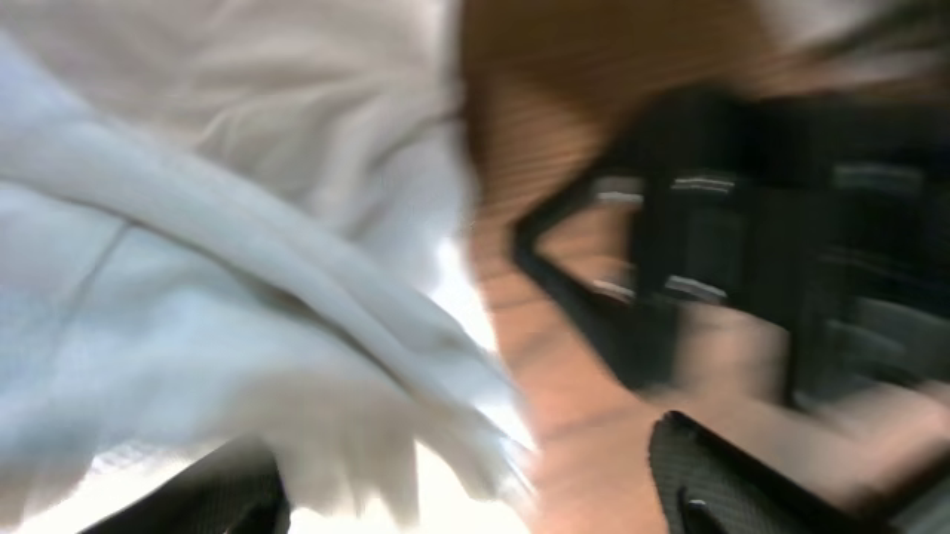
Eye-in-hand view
Q: In this image, is the white fabric seen at (215, 313) less than 8 inches from the tips of the fingers? Answer yes or no.
A: Yes.
